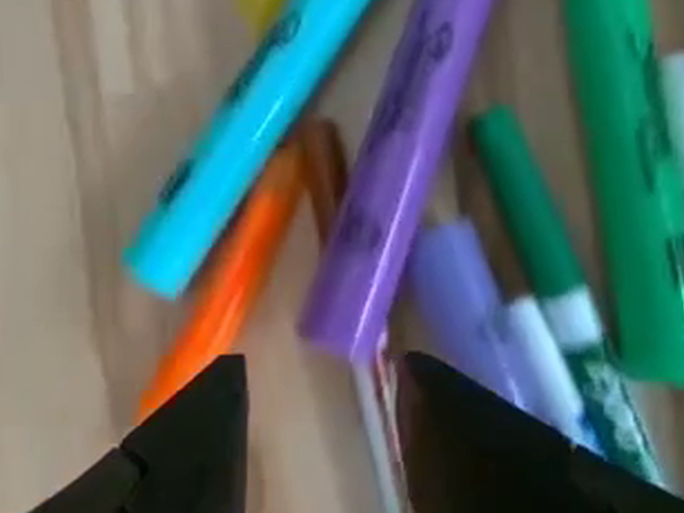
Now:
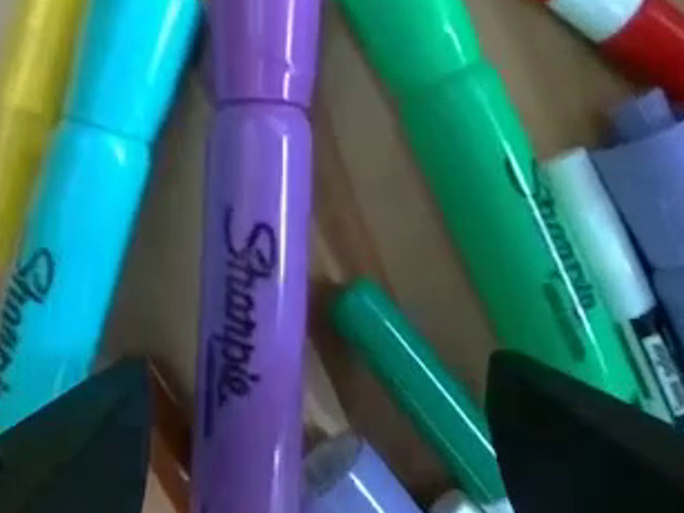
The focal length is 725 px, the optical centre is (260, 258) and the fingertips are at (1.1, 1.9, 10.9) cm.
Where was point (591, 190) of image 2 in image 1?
out of view
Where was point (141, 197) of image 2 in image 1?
[367, 3]
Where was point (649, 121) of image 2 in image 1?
out of view
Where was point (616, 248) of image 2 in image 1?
out of view
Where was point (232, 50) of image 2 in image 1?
out of view
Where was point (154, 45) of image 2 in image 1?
out of view
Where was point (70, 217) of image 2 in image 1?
[317, 1]
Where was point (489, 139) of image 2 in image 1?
[620, 15]
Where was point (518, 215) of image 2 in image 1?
[627, 72]
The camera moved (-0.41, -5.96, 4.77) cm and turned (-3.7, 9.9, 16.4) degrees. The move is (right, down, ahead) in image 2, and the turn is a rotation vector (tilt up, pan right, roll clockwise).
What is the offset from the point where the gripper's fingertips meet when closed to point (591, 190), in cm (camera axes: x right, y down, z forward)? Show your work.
Same point in image 1: out of view, so can't triangulate
Depth ≈ 11.9 cm
Right of the camera = (x - centre x) · depth / focal length = (591 - 260) · 11.9 / 725 = 5.4 cm
Down from the camera = (y - centre y) · depth / focal length = (190 - 258) · 11.9 / 725 = -1.1 cm
Offset = (right, down, depth) - fingertips = (5.4, -1.1, 11.9) - (1.1, 1.9, 10.9) = (4.3, -3.0, 1.0) cm
Between the fingers? no
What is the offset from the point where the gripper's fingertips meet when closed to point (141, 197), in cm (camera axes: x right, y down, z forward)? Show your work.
Same point in image 1: (367, 3)
Lens distortion: small
Corrected for the turn = (367, 3) rotated by (3.7, -9.9, -16.4) degrees = (159, -52)
Parallax in y = -52 - 197 = -249 px
Pixels from centre = -52 - 258 = -310 px
Depth = (focal length · move down - pixels from centre · move ahead) / parallax = (725 · (-5.96) - (-310) · 4.77) / (-249) = (-4321 - (-1478.7)) / (-249) = -2842.3 / (-249) = 11.4 cm
Right of the camera = (x - centre x) · depth / focal length = (141 - 260) · 11.4 / 725 = -1.9 cm
Down from the camera = (y - centre y) · depth / focal length = (197 - 258) · 11.4 / 725 = -1.0 cm
Offset = (right, down, depth) - fingertips = (-1.9, -1.0, 11.4) - (1.1, 1.9, 10.9) = (-3.0, -2.9, 0.5) cm
Between the fingers? no
